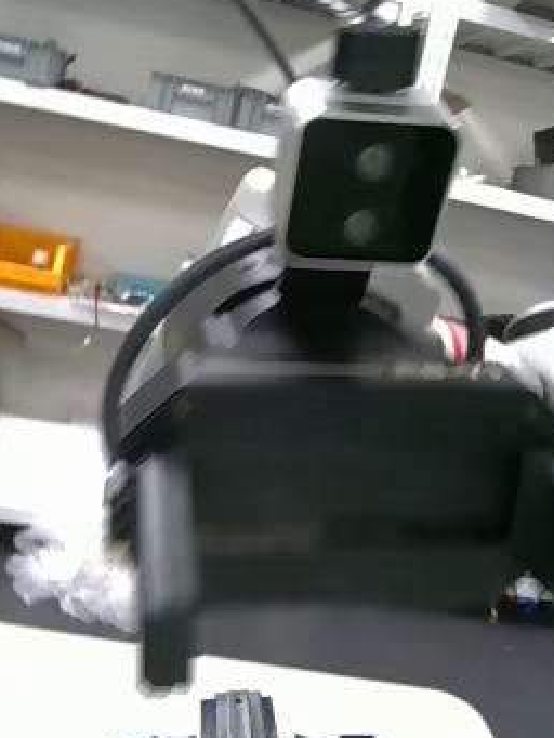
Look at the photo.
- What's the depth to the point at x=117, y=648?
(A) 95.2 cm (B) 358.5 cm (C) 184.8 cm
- (A) 95.2 cm
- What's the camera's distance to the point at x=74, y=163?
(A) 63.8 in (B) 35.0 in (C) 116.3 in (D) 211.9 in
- (C) 116.3 in
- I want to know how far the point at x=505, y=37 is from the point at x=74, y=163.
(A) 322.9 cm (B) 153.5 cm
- (B) 153.5 cm
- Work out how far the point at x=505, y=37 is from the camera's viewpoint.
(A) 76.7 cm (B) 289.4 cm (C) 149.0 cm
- (B) 289.4 cm
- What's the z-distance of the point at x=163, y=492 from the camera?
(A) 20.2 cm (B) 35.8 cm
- (A) 20.2 cm
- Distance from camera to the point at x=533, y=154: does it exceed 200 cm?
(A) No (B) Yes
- (B) Yes
